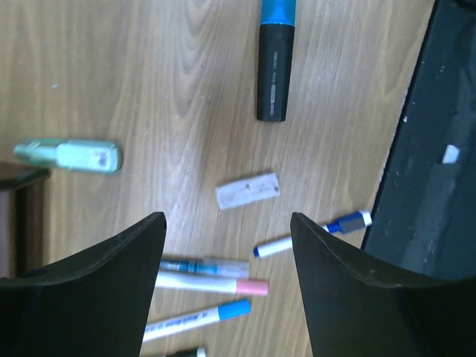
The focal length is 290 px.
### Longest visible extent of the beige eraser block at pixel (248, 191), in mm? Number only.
55

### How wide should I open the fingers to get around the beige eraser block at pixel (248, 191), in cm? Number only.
2.1

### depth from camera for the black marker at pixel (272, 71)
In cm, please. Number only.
22.7

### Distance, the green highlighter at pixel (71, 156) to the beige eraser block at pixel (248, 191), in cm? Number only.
14.9

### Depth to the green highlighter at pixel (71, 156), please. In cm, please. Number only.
23.7

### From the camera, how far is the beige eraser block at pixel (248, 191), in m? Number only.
0.250

